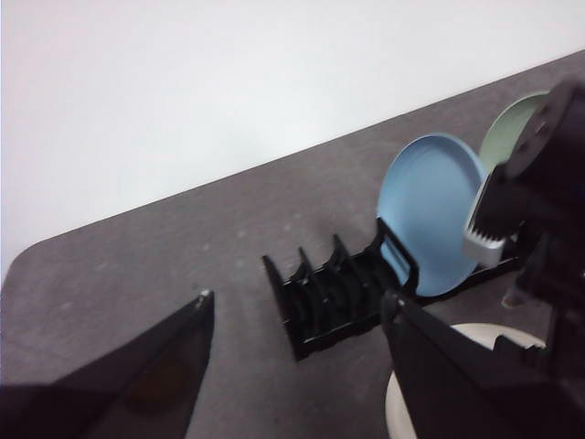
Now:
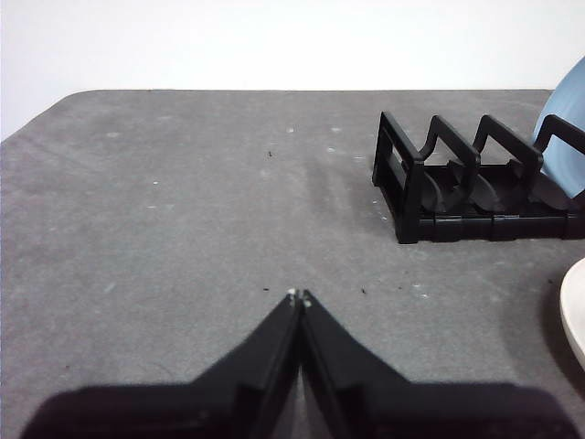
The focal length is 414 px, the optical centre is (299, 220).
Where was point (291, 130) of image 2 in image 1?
[206, 247]
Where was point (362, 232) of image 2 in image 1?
[271, 358]
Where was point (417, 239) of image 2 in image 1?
[307, 353]
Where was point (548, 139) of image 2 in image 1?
[383, 235]
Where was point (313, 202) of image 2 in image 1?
[233, 336]
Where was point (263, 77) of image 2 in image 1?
[171, 184]
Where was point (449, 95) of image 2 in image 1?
[327, 151]
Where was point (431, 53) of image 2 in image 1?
[302, 119]
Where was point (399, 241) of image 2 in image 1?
[297, 359]
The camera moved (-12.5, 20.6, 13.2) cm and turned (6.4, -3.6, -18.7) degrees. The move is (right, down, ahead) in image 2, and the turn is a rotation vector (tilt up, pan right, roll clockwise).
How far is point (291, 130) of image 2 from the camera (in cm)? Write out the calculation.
Match in image 1: (206, 247)
Lens distortion: small
Without the rotation = (206, 247) rotated by (-6.4, 3.6, 18.7) degrees = (221, 265)
Shift in y = 265 - 130 = 135 px
Pixels from centre = 265 - 220 = 45 px
Depth = (focal length * move down - pixels from centre * move ahead) / shift = (414 * 20.6 - 45 * 13.2) / 135 = (8528.4 - 594) / 135 = 7934.4 / 135 = 58.8 cm
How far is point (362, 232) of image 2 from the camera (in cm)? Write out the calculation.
Match in image 1: (271, 358)
Lens distortion: small
Without the rotation = (271, 358) rotated by (-6.4, 3.6, 18.7) degrees = (244, 397)
Shift in y = 397 - 232 = 165 px
Pixels from centre = 397 - 220 = 177 px
Depth = (focal length * move down - pixels from centre * move ahead) / shift = (414 * 20.6 - 177 * 13.2) / 165 = (8528.4 - 2336.4) / 165 = 6192 / 165 = 37.5 cm
